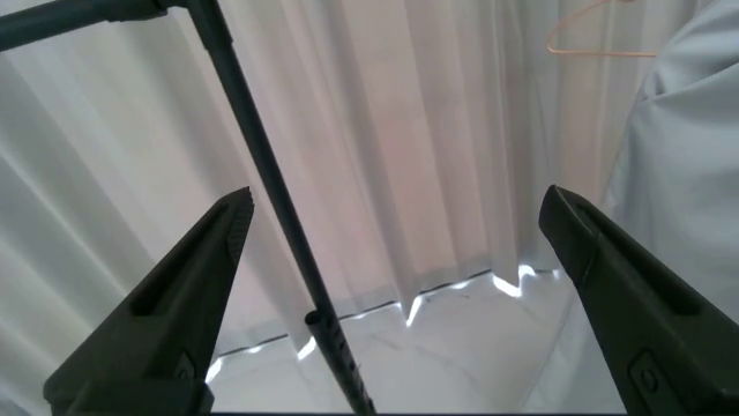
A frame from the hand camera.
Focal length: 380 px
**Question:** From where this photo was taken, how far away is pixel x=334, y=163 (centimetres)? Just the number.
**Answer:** 113.1

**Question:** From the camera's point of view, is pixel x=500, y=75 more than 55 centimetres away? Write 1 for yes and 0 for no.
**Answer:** 1

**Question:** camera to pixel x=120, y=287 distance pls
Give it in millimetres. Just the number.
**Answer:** 1175

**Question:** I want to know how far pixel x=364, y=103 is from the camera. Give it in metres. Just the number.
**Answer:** 1.056

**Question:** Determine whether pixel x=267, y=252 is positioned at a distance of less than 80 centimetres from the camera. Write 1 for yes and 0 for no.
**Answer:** 0

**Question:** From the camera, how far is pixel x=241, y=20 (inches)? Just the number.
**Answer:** 36.2

